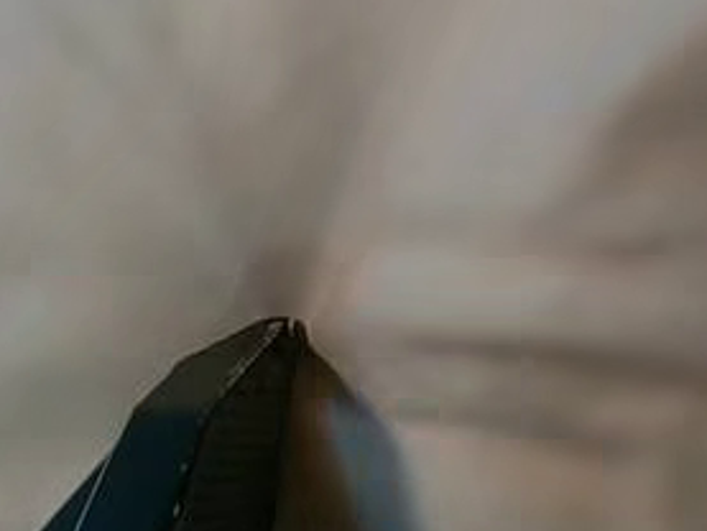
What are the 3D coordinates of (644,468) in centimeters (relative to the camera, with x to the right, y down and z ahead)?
(2.8, 1.9, 9.7)

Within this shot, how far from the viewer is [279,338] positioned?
0.10m

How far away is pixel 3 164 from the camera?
106 mm

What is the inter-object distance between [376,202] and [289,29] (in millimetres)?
18

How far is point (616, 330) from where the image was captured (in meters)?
0.09

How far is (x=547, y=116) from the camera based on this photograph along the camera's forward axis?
0.09 m

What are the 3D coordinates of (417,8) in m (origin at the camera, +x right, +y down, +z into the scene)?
(0.006, -0.023, 0.092)

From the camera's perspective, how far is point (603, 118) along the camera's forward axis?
8.9cm

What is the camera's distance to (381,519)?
10.3 cm

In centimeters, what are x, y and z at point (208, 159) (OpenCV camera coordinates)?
(-1.4, -1.0, 10.3)

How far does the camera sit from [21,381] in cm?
11.1

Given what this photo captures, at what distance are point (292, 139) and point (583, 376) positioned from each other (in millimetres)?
36

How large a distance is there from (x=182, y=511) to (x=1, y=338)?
0.124 ft

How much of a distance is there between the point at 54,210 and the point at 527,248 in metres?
0.05

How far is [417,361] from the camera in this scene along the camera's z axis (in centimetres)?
9.9

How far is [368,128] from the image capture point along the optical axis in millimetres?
99
